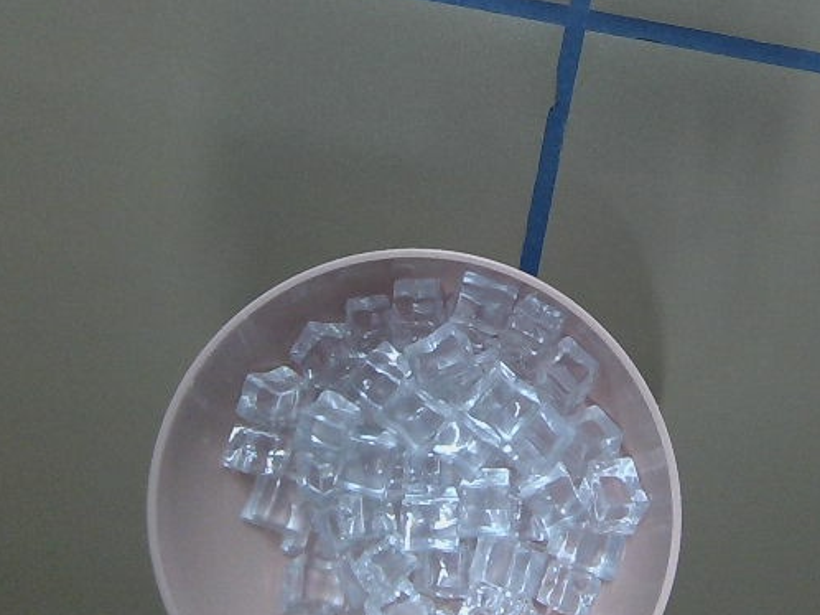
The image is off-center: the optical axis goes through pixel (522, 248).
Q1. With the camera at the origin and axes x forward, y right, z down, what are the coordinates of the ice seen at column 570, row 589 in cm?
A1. (33.2, 2.1, 14.9)

